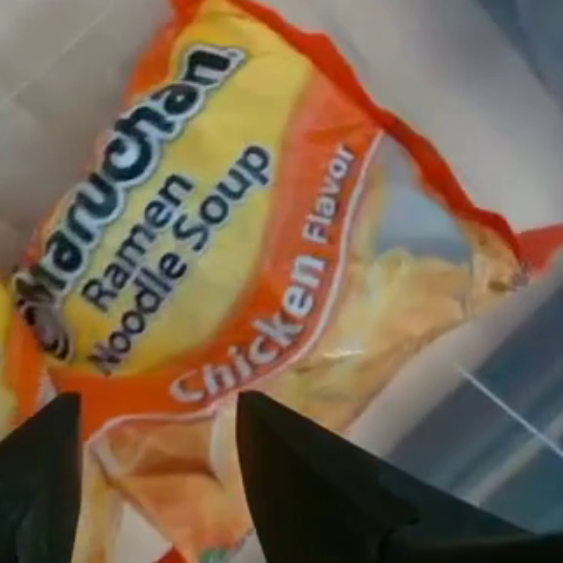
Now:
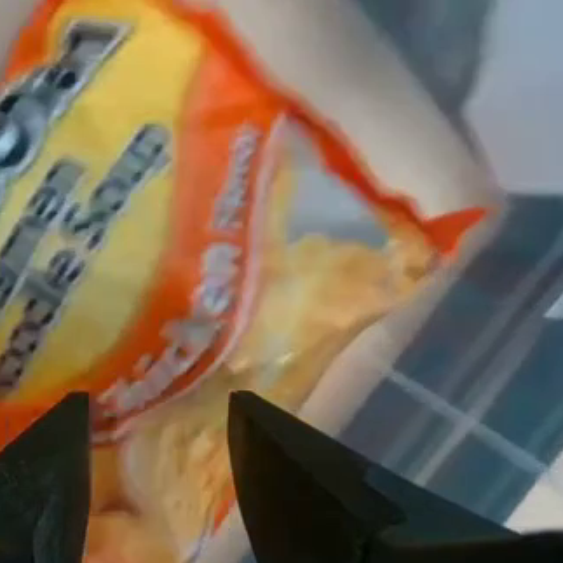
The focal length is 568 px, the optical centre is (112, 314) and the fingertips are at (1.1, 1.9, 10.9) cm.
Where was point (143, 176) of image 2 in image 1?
[246, 191]
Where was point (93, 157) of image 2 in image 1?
[203, 172]
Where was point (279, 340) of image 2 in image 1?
[356, 341]
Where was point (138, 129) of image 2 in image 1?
[244, 149]
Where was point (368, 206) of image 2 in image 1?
[455, 221]
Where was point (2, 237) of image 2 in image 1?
[121, 237]
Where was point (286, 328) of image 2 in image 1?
[363, 331]
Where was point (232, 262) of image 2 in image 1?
[318, 271]
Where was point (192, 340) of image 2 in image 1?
[276, 336]
